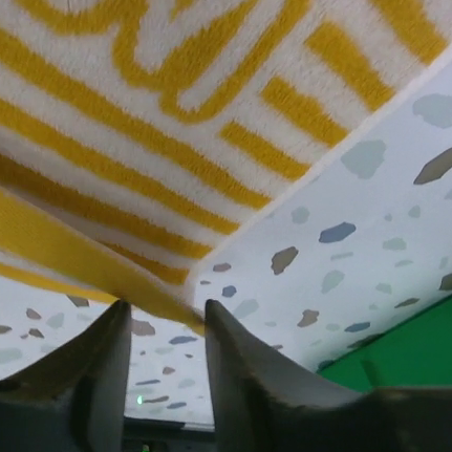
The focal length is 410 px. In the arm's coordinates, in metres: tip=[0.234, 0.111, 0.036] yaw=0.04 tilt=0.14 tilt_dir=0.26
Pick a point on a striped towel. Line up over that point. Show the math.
Striped towel: pixel (68, 146)
Spot straight below the gripper: (164, 291)
Offset right in the image ≈ -0.025 m
Offset up in the image ≈ 0.058 m
Image right, in the arm's axes = (cos(yaw), sin(yaw)) = (cos(0.04), sin(0.04)) = (0.999, 0.040)
Image up, in the arm's axes = (-sin(yaw), cos(yaw)) = (-0.040, 0.999)
Move = offset right × image right + offset up × image up = -0.025 × (0.999, 0.040) + 0.058 × (-0.040, 0.999) = (-0.027, 0.057) m
Goal = tip + move = (0.234, 0.111) + (-0.027, 0.057) = (0.207, 0.168) m
Distance to move = √((-0.027)² + 0.057²) = 0.063 m
Lined up to begin with (within 0.02 m)? 0.063 ≥ 0.02, so no
